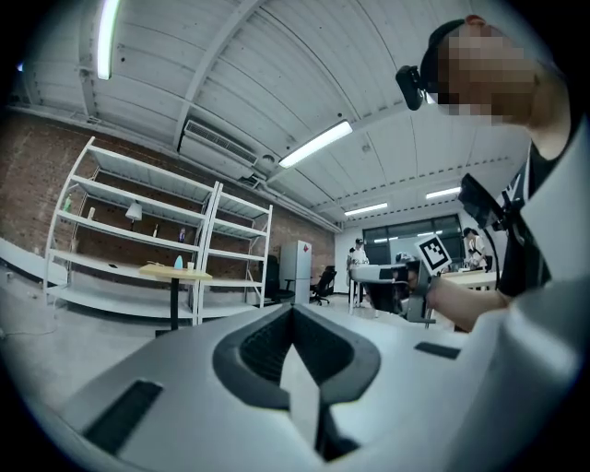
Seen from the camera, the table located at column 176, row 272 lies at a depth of 94 cm.
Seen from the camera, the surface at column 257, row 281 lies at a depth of 279 cm.
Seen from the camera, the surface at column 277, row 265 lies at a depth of 286 cm.
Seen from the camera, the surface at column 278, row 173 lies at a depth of 263 cm.
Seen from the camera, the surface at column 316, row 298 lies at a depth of 348 cm.
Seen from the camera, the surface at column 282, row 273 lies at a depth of 304 cm.
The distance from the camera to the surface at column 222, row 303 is 205 cm.
